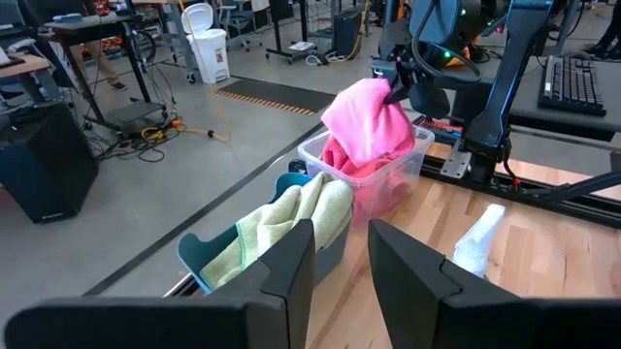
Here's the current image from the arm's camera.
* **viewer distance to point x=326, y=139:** 2.3 feet
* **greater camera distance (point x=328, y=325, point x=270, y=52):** Point x=270, y=52
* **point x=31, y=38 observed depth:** 7.8 feet
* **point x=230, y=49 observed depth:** 17.1 feet
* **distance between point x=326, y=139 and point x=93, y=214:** 6.8 feet
